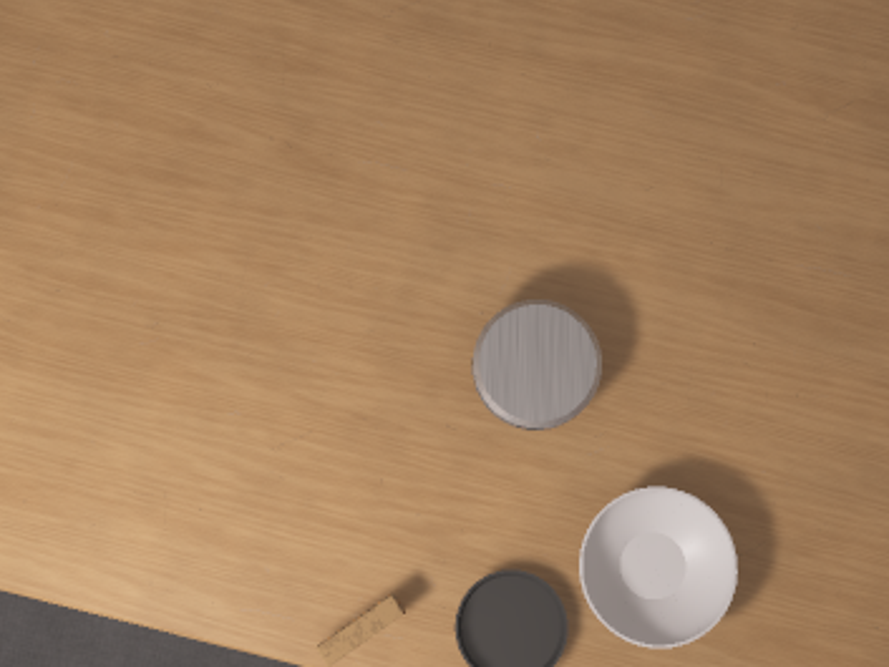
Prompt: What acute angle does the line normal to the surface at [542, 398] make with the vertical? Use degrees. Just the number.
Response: 0

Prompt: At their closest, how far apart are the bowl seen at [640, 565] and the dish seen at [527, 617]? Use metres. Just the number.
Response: 0.02

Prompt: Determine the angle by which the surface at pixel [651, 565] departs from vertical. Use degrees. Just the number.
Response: 90

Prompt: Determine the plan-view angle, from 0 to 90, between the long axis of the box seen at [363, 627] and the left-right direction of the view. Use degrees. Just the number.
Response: 35

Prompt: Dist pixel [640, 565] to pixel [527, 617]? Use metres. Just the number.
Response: 0.08

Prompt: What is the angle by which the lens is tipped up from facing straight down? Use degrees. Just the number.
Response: 6

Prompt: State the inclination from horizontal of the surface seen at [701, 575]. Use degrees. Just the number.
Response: 32

